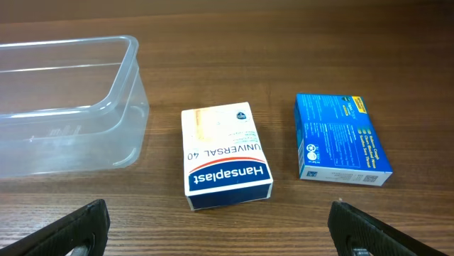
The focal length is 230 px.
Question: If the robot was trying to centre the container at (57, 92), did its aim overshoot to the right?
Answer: Yes.

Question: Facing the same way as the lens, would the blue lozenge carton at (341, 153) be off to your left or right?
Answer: Right.

